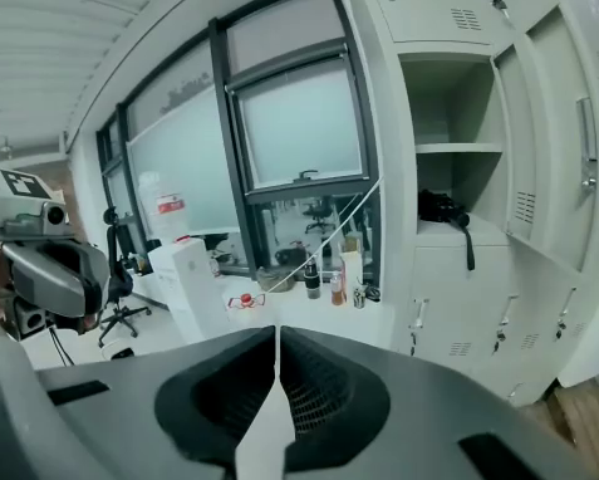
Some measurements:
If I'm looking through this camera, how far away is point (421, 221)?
1.7 ft
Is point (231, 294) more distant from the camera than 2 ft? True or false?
true
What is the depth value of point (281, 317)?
3.6 ft
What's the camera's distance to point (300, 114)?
3.5 ft
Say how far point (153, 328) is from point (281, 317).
4.7 ft
